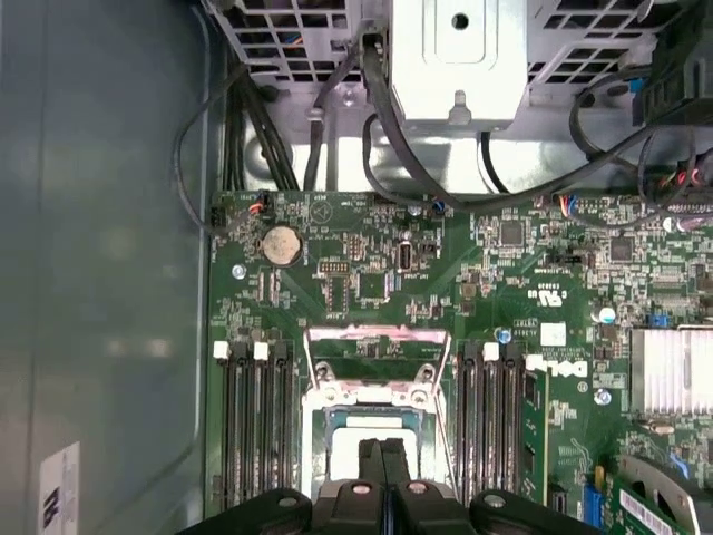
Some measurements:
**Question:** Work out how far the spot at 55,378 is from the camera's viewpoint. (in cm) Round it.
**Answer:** 13 cm

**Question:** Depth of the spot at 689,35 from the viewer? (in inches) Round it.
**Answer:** 7 in

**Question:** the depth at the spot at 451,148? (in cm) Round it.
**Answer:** 25 cm

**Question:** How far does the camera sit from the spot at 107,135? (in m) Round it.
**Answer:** 0.15 m

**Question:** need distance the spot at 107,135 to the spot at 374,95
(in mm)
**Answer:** 96 mm

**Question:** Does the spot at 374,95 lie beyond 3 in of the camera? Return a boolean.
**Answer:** True

